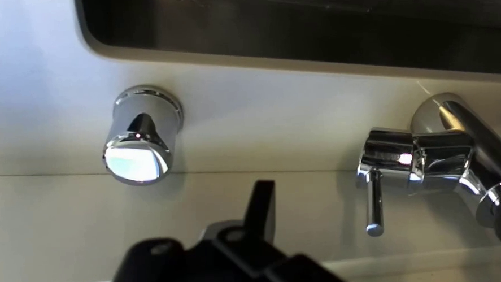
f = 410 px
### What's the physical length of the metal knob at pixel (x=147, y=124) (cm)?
6.9

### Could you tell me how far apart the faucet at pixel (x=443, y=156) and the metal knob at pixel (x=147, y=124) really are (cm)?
20.3

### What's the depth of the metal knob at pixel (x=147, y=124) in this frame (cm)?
25.8

